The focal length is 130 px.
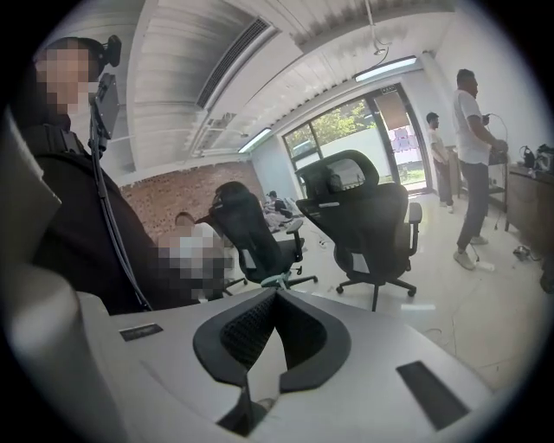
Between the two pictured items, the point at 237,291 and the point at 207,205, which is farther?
the point at 207,205

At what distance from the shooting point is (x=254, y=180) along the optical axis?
6436 mm

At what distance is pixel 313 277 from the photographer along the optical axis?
1.878 m

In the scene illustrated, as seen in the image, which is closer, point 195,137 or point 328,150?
point 195,137

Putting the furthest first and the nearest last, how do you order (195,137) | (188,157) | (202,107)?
(188,157), (195,137), (202,107)

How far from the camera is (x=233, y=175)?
220.36 inches

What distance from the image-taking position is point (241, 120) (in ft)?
11.728

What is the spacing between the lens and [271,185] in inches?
247.54

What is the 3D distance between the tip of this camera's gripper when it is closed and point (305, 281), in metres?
2.133

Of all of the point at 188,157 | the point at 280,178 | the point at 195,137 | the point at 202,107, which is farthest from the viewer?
the point at 280,178

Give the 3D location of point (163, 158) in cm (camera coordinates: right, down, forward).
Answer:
(-369.6, -212.6, 348.1)

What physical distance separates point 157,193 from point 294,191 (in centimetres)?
521.9

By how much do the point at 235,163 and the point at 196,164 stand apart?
1897mm

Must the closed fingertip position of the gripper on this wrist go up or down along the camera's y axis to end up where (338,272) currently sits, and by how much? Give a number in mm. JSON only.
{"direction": "down", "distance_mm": 757}

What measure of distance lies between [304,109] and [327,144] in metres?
1.510

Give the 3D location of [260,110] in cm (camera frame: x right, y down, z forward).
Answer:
(-33.9, -344.2, 335.8)

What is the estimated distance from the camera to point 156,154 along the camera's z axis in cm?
304.8

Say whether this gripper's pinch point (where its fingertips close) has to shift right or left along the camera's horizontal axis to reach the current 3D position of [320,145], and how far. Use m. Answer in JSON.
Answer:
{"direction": "right", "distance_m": 1.910}

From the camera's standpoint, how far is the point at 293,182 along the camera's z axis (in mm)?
5528

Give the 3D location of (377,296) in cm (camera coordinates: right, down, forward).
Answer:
(122.6, 87.1, 113.0)

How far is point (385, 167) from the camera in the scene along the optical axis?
329.9cm

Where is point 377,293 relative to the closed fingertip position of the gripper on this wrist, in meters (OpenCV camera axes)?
(1.216, 0.776, 1.016)

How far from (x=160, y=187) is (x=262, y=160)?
14.732ft

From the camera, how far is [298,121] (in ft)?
13.944

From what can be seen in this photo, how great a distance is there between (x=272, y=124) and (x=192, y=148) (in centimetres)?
315.6

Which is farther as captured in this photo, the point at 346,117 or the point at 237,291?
the point at 346,117

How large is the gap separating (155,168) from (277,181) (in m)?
4.928
